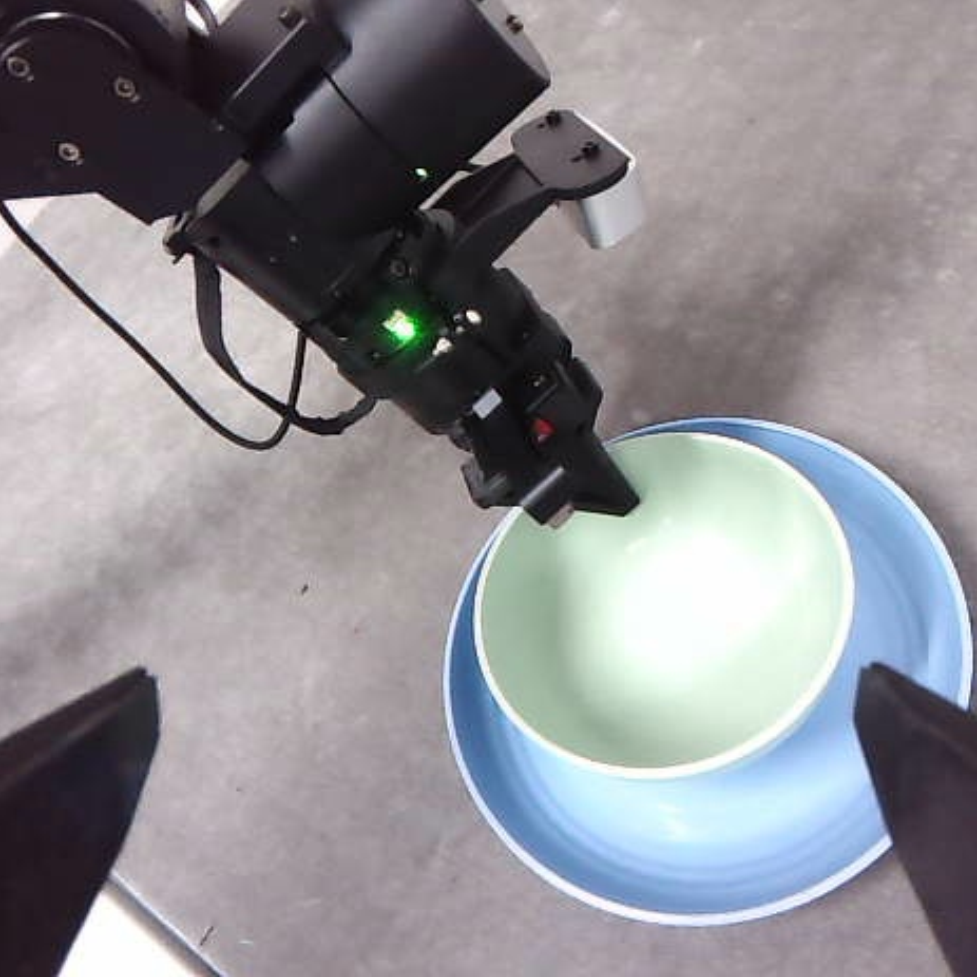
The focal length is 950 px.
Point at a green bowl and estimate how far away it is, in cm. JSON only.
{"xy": [661, 640], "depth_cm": 37.4}
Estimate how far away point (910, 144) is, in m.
0.475
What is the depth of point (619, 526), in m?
0.390
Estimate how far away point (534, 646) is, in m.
0.367
